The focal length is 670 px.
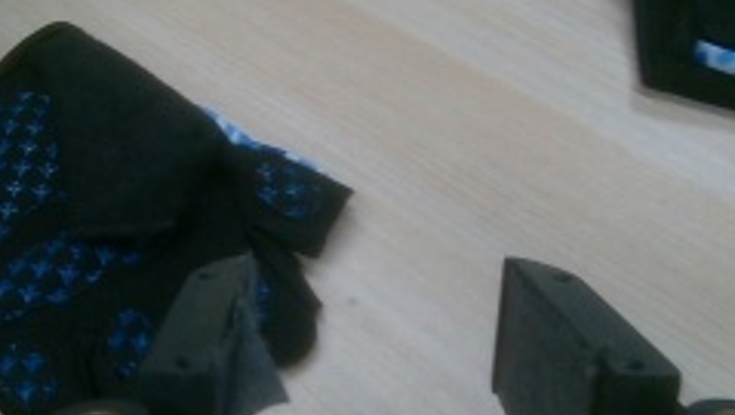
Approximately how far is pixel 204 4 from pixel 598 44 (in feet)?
0.41

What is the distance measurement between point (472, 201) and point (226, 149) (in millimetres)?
64

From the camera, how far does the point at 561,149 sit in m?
0.18

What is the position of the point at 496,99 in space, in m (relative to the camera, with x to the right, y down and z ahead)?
(0.036, -0.030, 0.196)

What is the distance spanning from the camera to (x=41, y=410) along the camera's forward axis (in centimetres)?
13.5

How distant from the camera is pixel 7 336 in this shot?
144 millimetres

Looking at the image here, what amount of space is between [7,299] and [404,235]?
96 millimetres

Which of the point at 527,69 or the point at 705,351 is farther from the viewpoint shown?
the point at 527,69

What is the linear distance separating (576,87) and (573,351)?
0.14 metres

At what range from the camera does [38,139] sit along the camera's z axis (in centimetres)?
17.4

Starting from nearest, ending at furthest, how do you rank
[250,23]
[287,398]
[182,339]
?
[182,339] < [287,398] < [250,23]

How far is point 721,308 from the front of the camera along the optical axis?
0.511 feet

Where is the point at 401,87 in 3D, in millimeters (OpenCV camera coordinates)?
(9, -34, 199)

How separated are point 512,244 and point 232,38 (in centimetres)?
11.0

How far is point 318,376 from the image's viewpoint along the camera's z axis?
0.15m

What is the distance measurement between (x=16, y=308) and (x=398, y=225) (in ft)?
0.31

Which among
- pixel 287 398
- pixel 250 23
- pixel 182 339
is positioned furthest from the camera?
pixel 250 23

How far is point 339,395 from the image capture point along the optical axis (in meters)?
0.14

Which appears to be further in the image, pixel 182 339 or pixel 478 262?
pixel 478 262

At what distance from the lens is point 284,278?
0.15m

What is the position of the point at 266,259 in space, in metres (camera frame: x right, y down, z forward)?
(-0.024, 0.012, 0.156)

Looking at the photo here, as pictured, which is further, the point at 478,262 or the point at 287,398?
the point at 478,262

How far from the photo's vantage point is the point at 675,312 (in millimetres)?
155
